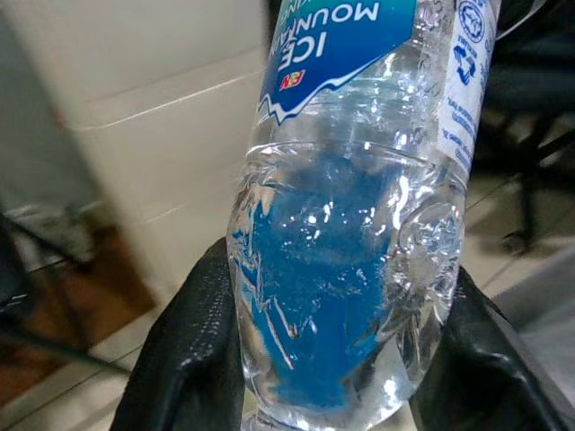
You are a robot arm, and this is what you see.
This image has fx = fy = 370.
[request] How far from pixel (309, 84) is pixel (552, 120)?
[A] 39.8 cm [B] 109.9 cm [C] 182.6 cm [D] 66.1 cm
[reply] [B] 109.9 cm
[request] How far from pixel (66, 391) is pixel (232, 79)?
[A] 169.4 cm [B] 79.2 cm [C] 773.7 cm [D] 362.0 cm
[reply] [B] 79.2 cm
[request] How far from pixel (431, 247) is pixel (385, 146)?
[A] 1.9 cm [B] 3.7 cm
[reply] [A] 1.9 cm
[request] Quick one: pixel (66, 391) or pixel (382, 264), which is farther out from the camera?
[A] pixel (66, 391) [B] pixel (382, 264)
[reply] [A] pixel (66, 391)
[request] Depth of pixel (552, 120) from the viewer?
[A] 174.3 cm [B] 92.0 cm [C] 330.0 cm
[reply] [B] 92.0 cm
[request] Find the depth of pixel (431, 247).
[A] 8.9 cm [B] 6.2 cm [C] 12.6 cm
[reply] [B] 6.2 cm
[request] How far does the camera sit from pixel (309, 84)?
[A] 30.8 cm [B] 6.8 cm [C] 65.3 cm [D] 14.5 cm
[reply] [B] 6.8 cm
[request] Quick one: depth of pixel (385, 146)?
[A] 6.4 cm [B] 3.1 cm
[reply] [A] 6.4 cm
